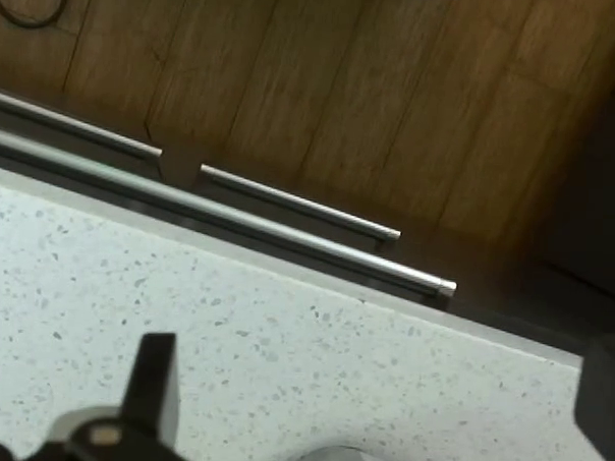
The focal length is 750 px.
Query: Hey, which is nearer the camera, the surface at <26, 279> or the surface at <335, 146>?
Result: the surface at <26, 279>
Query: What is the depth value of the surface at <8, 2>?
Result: 1.32m
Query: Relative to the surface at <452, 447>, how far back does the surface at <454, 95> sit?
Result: 1.16m
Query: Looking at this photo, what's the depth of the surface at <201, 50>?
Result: 1.42m
